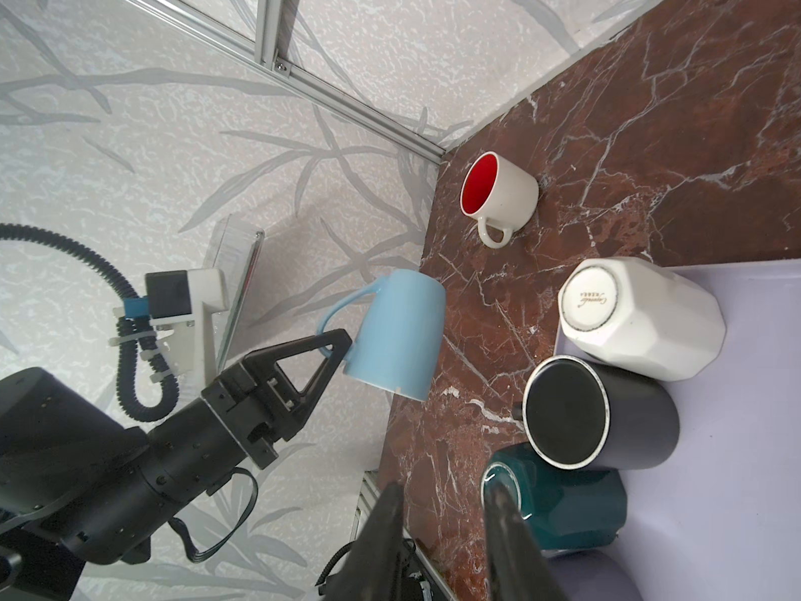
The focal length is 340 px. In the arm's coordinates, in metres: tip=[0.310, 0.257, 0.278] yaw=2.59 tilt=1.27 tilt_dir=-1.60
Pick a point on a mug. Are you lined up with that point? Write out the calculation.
Mug: pixel (398, 334)
Going straight down, the gripper lands at: (783, 496)
Offset right in the picture ~ -0.157 m
Offset up in the picture ~ 0.120 m
Picture right, in the arm's axes = (cos(yaw), sin(yaw)) = (cos(2.59), sin(2.59)) = (-0.852, 0.524)
Picture up, in the arm's axes = (-sin(yaw), cos(yaw)) = (-0.524, -0.852)
Move = offset right * picture right + offset up * picture up = -0.157 * (-0.852, 0.524) + 0.120 * (-0.524, -0.852) = (0.071, -0.185) m
Goal = tip + move = (0.310, 0.257) + (0.071, -0.185) = (0.381, 0.072) m
Length of the move = sqrt(0.071**2 + (-0.185)**2) = 0.198 m
Lined up (within 0.02 m)? 0.198 >= 0.02, so no
